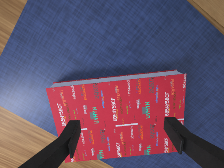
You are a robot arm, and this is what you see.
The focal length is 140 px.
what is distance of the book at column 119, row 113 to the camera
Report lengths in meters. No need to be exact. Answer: 0.21 meters
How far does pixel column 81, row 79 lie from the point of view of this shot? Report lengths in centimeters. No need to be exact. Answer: 22 centimeters
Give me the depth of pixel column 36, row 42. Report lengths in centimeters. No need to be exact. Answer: 20 centimeters
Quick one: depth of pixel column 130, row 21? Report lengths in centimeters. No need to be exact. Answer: 20 centimeters
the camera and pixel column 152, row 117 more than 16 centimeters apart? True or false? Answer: true
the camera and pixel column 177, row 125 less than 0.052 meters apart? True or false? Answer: false
